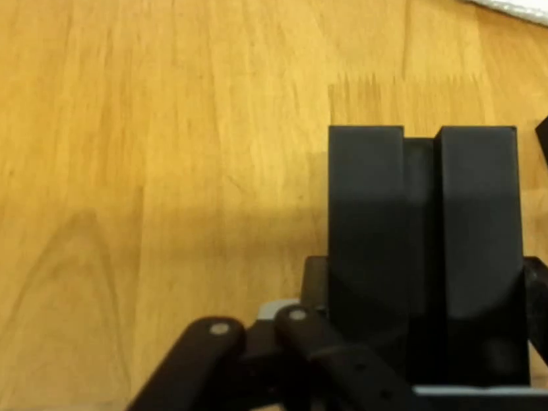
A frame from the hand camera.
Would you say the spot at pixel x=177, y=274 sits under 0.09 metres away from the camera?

no

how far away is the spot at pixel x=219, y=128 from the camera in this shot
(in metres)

0.212 metres

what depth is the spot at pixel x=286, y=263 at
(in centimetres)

19.1 centimetres

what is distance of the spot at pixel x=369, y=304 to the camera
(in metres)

0.139 metres

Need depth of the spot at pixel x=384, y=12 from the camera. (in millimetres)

233 millimetres

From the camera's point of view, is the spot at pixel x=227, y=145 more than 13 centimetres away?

yes

